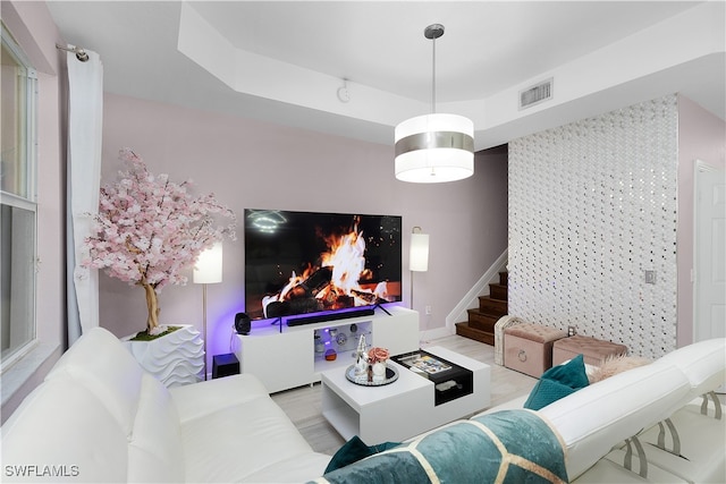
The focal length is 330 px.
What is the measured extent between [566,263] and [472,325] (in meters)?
1.53

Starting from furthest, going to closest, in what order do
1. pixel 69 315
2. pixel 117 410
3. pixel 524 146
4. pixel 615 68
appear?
pixel 524 146, pixel 615 68, pixel 69 315, pixel 117 410

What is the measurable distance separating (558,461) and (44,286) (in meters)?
2.39

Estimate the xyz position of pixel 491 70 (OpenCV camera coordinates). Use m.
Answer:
(1.12, -1.50, 2.88)

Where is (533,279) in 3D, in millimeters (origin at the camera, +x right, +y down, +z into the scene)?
(1927, 423, 3725)

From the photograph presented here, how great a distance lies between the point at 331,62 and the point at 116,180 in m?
1.97

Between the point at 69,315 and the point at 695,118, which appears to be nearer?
the point at 69,315

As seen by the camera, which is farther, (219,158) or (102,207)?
(219,158)

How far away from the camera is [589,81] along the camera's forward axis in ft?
8.66

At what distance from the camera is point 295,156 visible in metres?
3.36

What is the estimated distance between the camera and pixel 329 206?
3.57m

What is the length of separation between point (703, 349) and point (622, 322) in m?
1.97

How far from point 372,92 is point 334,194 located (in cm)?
109

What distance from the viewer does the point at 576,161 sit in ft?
10.9

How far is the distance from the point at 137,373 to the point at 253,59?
2.33 metres

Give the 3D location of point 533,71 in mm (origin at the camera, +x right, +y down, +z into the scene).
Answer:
(1505, -1500, 2908)

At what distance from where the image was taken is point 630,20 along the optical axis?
227 cm

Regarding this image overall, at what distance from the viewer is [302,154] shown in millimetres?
3400

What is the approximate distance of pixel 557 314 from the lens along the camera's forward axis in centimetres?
347

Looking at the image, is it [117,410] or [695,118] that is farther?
[695,118]

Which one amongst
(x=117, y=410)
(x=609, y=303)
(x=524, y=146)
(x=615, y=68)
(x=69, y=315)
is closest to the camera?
(x=117, y=410)

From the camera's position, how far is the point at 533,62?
2.77 m

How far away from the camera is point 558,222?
347 cm
